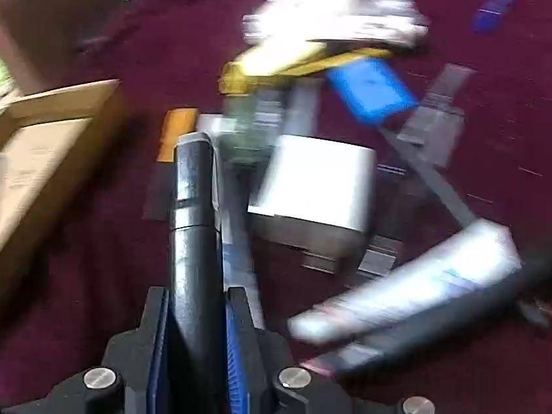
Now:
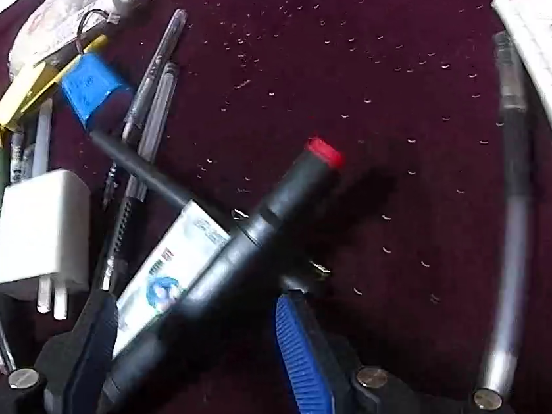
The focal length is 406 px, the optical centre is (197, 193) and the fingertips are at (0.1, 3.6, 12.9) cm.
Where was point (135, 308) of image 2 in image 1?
[421, 285]
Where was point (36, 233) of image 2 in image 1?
[327, 187]
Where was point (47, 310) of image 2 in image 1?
[312, 255]
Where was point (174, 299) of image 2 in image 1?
[465, 289]
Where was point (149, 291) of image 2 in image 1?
[437, 276]
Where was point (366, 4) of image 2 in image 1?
out of view
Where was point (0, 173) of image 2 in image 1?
[246, 117]
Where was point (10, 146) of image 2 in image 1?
[254, 98]
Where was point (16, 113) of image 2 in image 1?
[276, 73]
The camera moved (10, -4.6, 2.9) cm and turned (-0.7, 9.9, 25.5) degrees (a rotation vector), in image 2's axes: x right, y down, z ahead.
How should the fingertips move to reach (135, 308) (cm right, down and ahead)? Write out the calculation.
Same point in image 1: (421, 285)
Lens distortion: too large to triangulate
Depth by eye ≈ 14.4 cm
Right of the camera ≈ -2.3 cm
Down from the camera ≈ 4.2 cm
From the fingertips = (right, down, depth) - fingertips = (-2.3, 4.2, 14.4) - (0.1, 3.6, 12.9) = (-2.4, 0.6, 1.5) cm
Would the fingertips close on that exact spot? maybe
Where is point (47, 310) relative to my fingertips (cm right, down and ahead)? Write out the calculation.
Same point in image 1: (312, 255)
Lens distortion: too large to triangulate
Depth by eye ≈ 17.3 cm
Right of the camera ≈ -6.9 cm
Down from the camera ≈ 5.4 cm
From the fingertips = (right, down, depth) - fingertips = (-6.9, 5.4, 17.3) - (0.1, 3.6, 12.9) = (-7.0, 1.8, 4.4) cm
Would the fingertips close on that exact spot? no
